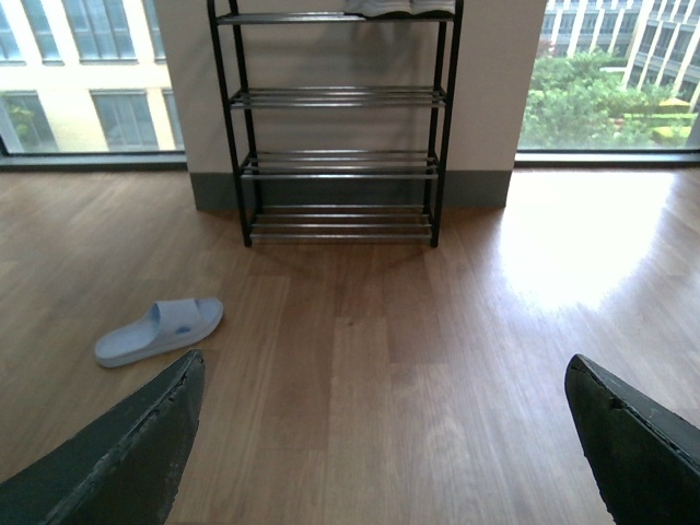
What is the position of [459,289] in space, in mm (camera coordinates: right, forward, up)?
(244, 972, -48)

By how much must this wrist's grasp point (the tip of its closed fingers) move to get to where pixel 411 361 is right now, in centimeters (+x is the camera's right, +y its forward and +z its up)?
(10.3, 68.7, -14.7)

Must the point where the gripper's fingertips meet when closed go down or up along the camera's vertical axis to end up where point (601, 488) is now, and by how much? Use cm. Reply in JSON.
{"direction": "down", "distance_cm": 2.2}

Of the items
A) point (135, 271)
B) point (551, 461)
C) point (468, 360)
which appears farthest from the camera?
point (135, 271)

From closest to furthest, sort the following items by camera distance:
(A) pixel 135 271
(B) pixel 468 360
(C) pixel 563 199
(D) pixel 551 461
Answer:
1. (D) pixel 551 461
2. (B) pixel 468 360
3. (A) pixel 135 271
4. (C) pixel 563 199

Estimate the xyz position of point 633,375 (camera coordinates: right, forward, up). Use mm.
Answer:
(495, 754, -189)

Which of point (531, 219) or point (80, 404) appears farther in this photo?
point (531, 219)

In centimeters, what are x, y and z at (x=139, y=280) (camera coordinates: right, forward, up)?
(-49.1, 100.9, -3.0)

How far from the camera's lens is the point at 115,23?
4.593 ft

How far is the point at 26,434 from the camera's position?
65.9 centimetres

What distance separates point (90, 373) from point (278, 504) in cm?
43.2

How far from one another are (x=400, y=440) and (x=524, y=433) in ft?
0.624

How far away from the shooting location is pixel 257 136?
4.015 feet

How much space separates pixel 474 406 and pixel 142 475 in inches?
27.49

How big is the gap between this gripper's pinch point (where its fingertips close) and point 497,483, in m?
0.600

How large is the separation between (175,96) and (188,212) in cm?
33.1

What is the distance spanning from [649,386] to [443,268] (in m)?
0.468

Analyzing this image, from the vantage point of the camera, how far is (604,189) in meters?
1.440

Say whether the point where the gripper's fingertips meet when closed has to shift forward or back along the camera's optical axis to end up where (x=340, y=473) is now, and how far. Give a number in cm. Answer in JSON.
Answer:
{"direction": "forward", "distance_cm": 51.2}

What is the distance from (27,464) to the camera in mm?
617

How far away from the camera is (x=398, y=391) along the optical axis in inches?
28.82

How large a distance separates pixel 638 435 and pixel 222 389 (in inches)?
28.83

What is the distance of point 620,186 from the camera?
1456mm

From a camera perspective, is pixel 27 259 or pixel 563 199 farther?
pixel 563 199

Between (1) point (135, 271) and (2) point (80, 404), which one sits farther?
(1) point (135, 271)

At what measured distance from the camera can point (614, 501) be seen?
8.3cm

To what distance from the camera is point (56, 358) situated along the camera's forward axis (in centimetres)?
79.8
